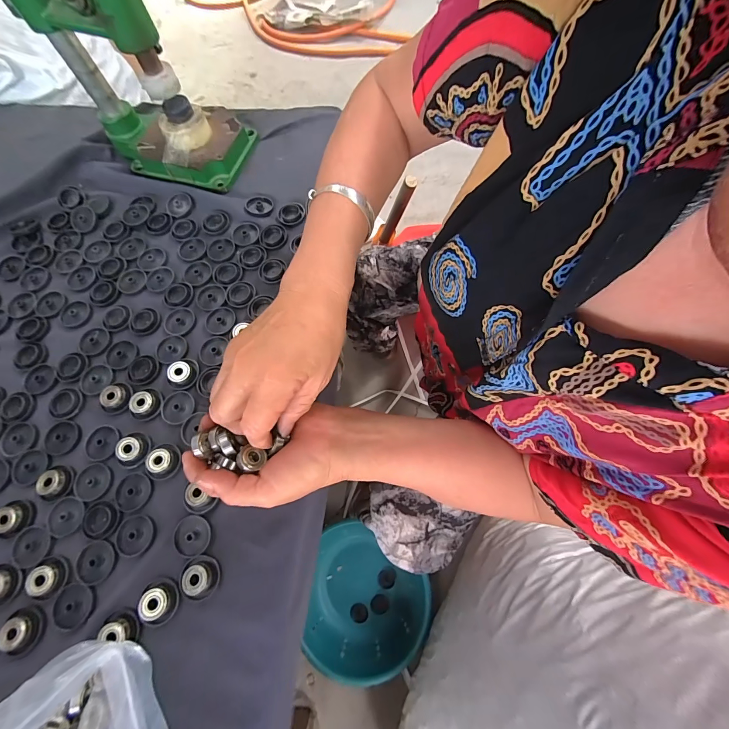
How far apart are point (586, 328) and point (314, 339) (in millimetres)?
162

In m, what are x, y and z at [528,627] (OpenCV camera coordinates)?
(0.217, 0.348, 0.437)

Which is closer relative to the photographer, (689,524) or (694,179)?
(694,179)

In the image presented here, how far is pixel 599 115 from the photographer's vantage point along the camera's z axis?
0.160 m

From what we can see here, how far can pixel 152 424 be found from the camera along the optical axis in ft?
1.099

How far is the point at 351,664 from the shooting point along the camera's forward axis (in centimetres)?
61.6

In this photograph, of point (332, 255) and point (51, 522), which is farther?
point (51, 522)

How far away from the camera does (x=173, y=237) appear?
1.365ft

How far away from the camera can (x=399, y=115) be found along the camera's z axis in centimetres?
27.9

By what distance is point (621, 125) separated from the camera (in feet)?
0.518

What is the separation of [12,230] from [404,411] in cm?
73.4

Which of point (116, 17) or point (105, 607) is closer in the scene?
point (105, 607)

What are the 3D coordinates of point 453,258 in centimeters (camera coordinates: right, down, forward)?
(7.5, -8.8, 27.6)

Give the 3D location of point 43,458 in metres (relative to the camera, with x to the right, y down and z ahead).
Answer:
(-0.319, 0.093, 0.329)

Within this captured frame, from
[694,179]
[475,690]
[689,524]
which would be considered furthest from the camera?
[475,690]

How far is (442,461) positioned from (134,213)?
1.554 feet

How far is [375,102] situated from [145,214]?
0.327 m

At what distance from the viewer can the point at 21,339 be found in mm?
370

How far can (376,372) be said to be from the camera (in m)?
0.866

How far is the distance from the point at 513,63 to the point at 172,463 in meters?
0.408

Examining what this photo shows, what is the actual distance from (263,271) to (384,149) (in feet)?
0.616

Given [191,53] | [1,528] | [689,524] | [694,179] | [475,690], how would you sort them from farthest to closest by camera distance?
[191,53] → [475,690] → [1,528] → [689,524] → [694,179]

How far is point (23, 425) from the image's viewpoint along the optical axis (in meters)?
0.341
